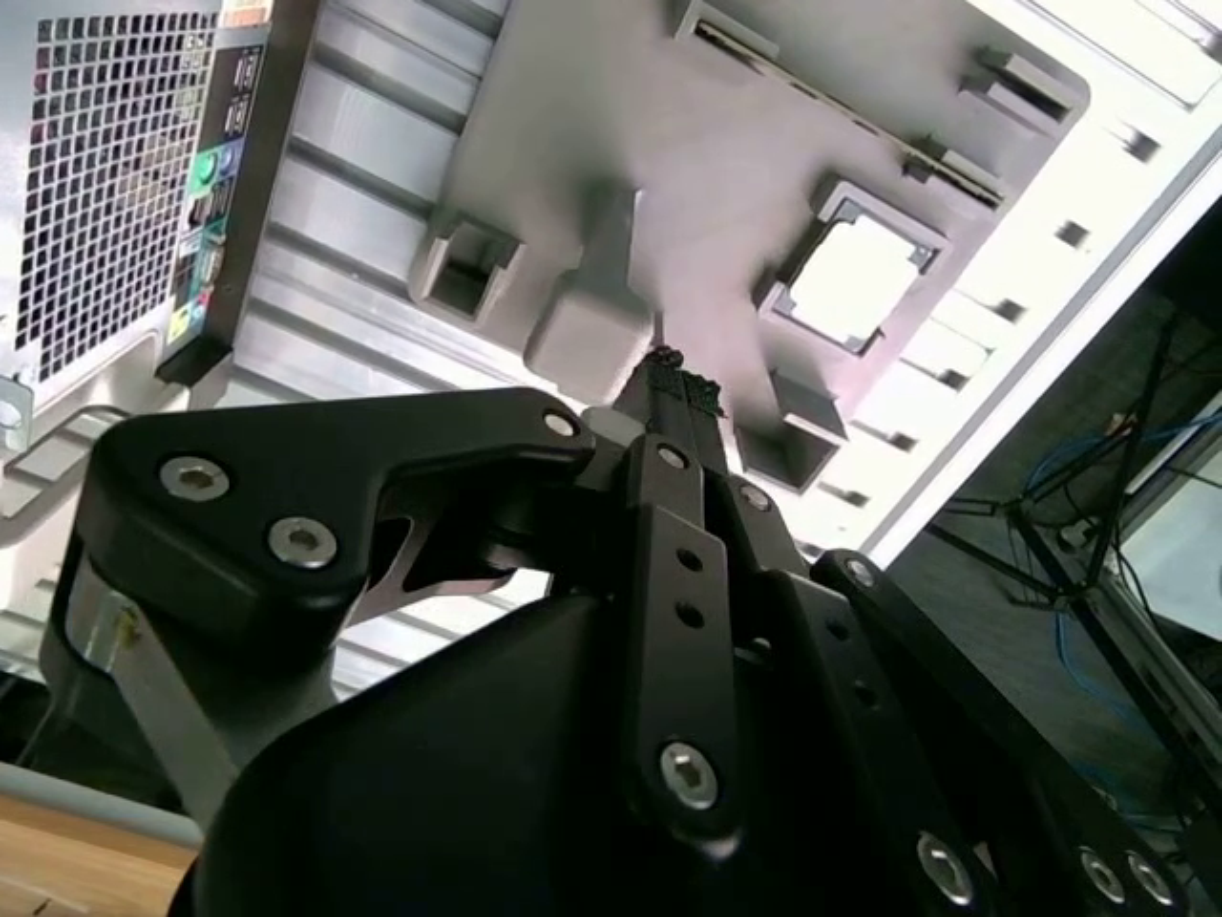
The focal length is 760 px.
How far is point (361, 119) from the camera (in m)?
0.313
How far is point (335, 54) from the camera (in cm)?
30.1
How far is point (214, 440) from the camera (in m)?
0.080
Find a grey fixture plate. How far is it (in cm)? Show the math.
Position in the image: (592, 100)
Edge pixels: (482, 86), (971, 256)
Apparent size = √((971 - 482)² + (256 - 86)²) = 518 px
Actual size ≈ 21.8 cm
Distance = focal length · actual size / apparent size = 760 · 21.8 / 518 = 32.0 cm
